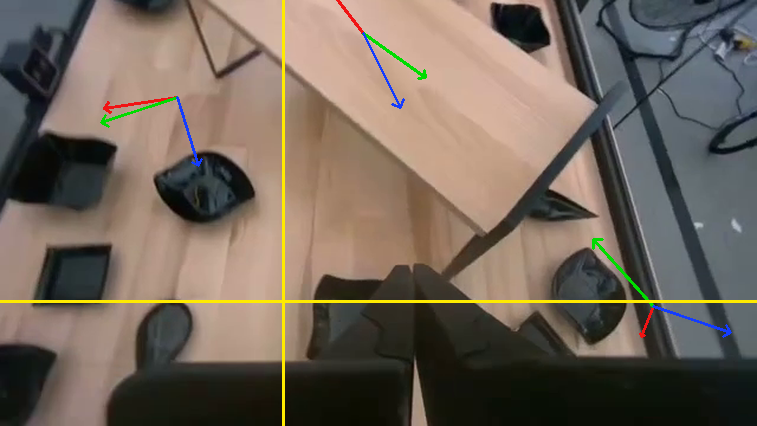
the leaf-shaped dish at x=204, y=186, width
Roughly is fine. 8 centimeters
